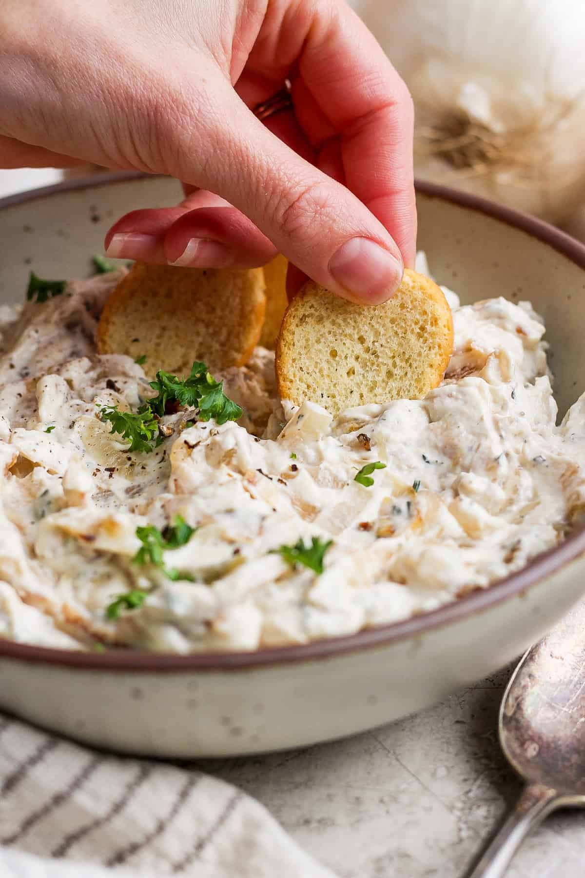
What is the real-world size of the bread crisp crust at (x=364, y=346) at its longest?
About 4.6 cm
